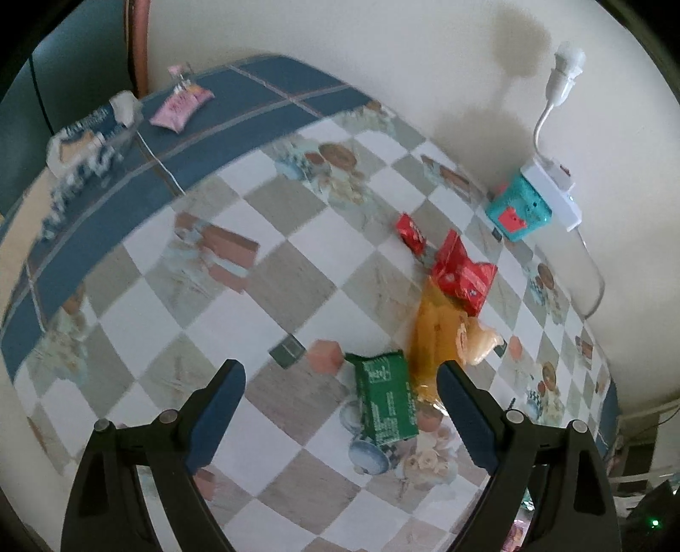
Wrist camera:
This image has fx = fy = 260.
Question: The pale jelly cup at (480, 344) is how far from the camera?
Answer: roughly 8.6 in

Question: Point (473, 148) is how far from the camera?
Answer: roughly 13.3 in

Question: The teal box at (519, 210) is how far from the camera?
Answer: roughly 11.4 in

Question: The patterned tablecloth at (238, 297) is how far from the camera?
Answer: roughly 7.9 in

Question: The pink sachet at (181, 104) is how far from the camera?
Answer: roughly 8.7 in

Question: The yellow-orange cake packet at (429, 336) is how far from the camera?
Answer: roughly 7.9 in

